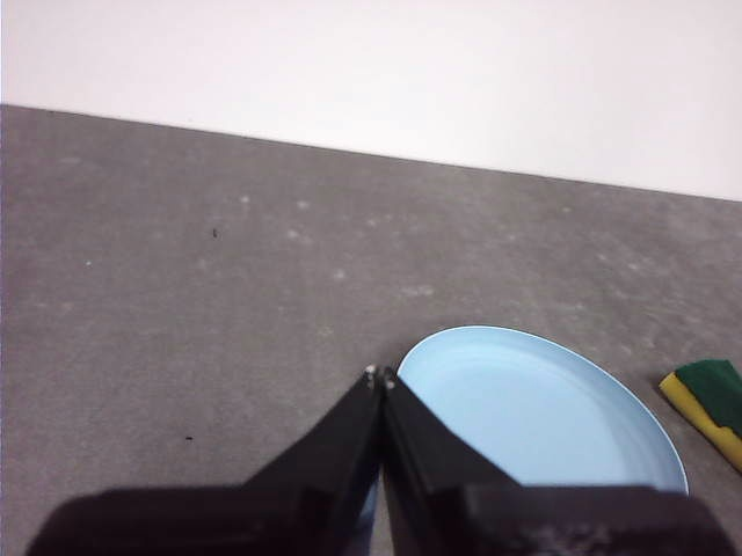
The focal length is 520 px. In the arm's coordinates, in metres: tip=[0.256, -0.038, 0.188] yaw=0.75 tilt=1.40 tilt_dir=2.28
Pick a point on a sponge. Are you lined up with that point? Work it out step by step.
Sponge: pixel (710, 400)
Spot straight below the gripper: below the image
Offset right in the image ~ 0.304 m
Offset up in the image ~ 0.215 m
Image right, in the arm's axes = (cos(yaw), sin(yaw)) = (cos(0.75), sin(0.75)) = (0.732, 0.682)
Image up, in the arm's axes = (-sin(yaw), cos(yaw)) = (-0.682, 0.732)
Move = offset right * image right + offset up * image up = 0.304 * (0.732, 0.682) + 0.215 * (-0.682, 0.732) = (0.076, 0.365) m
Goal = tip + move = (0.256, -0.038) + (0.076, 0.365) = (0.332, 0.327) m
Distance to move = sqrt(0.076**2 + 0.365**2) = 0.373 m
Lined up (within 0.02 m)? 0.373 >= 0.02, so no
